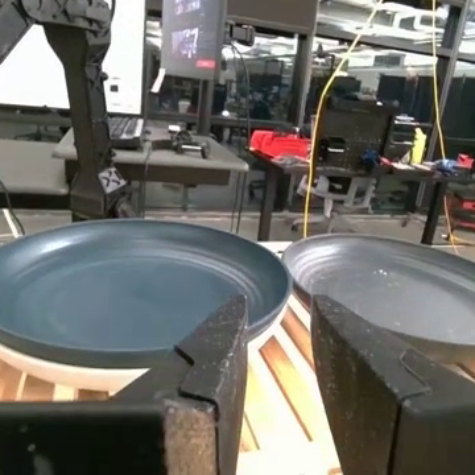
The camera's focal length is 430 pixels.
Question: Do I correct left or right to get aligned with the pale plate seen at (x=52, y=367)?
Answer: left

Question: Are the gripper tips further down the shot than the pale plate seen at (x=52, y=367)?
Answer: no

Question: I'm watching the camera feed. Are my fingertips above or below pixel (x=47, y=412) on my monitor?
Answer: above

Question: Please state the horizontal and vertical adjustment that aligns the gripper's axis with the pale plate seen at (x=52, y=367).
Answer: 3.8 inches left and 2.5 inches down

